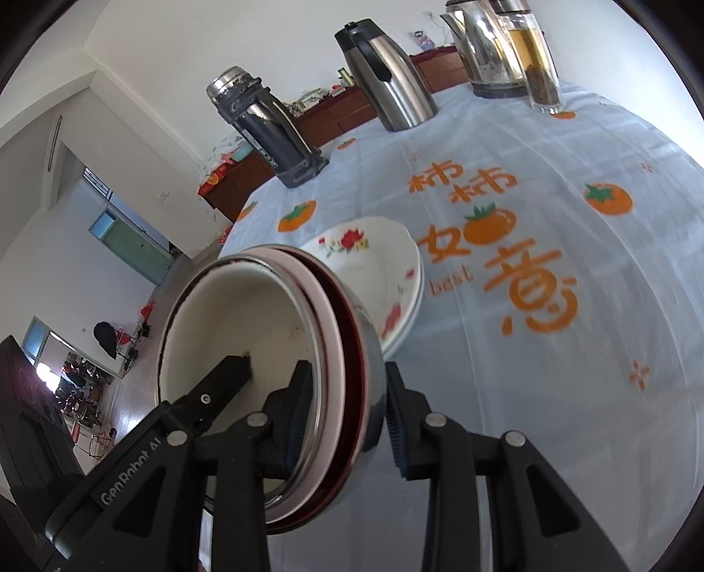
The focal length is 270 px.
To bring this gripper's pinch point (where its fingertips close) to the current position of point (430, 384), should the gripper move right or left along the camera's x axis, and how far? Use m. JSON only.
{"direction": "right", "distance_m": 0.062}

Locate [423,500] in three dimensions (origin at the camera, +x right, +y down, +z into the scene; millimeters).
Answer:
(52, 132, 138)

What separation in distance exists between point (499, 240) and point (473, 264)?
3.7cm

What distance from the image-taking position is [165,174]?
2.612 metres

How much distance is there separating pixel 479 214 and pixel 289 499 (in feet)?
0.921

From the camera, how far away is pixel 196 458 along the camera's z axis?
0.063 meters

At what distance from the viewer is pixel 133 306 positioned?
4.138m

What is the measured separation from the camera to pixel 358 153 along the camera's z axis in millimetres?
507

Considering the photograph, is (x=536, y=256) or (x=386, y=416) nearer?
(x=386, y=416)

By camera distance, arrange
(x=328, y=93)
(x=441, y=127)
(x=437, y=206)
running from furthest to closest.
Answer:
(x=328, y=93), (x=441, y=127), (x=437, y=206)

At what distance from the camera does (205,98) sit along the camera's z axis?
1907mm

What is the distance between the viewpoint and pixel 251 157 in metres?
2.127

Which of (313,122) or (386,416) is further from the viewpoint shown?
(313,122)

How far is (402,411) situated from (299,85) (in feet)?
9.051

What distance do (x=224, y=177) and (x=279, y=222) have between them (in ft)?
7.636

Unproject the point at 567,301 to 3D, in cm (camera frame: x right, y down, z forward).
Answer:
(16.6, 0.0, 15.0)

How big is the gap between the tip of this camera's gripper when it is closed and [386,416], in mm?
38

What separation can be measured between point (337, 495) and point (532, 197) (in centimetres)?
29.6

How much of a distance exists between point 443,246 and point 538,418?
17.9 centimetres

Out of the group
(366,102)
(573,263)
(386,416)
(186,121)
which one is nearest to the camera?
(386,416)

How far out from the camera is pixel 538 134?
0.252m

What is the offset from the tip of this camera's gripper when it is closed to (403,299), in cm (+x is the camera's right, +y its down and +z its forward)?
(4.1, -3.8, 6.2)

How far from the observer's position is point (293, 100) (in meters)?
2.021

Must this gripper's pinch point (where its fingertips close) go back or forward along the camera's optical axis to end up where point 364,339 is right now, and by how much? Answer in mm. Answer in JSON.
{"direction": "back", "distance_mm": 35}

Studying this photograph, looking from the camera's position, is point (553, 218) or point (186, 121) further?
point (186, 121)

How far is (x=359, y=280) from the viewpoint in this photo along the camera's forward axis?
0.264 meters

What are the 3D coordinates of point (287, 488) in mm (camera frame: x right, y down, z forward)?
(-20, 66, 76)
